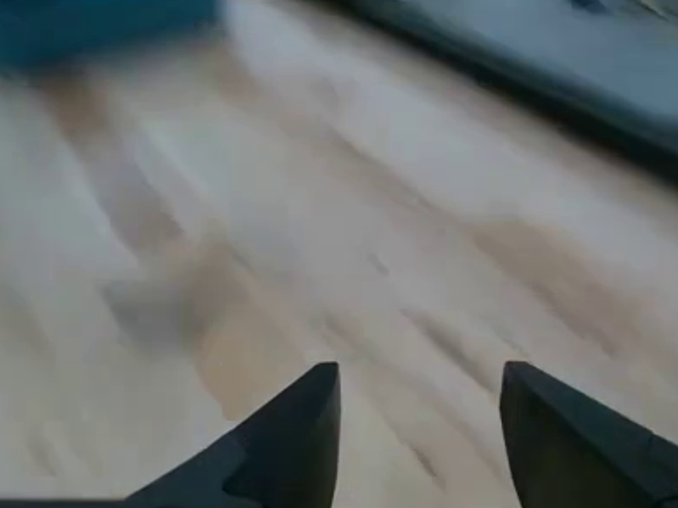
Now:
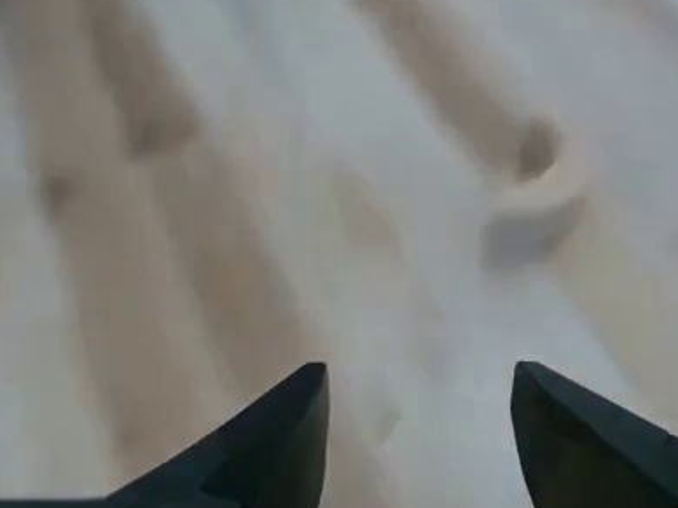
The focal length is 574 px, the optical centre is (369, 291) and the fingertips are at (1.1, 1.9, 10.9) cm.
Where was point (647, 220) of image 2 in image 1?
[284, 291]
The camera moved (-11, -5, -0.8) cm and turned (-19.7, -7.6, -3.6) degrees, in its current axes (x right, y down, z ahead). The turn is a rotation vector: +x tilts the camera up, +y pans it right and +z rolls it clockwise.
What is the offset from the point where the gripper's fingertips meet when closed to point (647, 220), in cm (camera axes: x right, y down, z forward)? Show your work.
Same point in image 1: (284, 291)
Lens distortion: small
With the camera's turn undone = (284, 291) rotated by (19.7, 7.6, 3.6) degrees = (365, 83)
Shift in x = 365 - 647 = -282 px
Pixels from centre = 365 - 369 = -4 px
Depth = (focal length * move right - pixels from centre * move ahead) / shift = (574 * (-11) - (-4) * (-0.8)) / (-282) = (-6314 - 3.2) / (-282) = -6317.2 / (-282) = 22.4 cm
Right of the camera ≈ 11.0 cm
Down from the camera ≈ -2.8 cm
Offset = (right, down, depth) - fingertips = (11.0, -2.8, 22.4) - (1.1, 1.9, 10.9) = (9.9, -4.7, 11.5) cm
Between the fingers? no
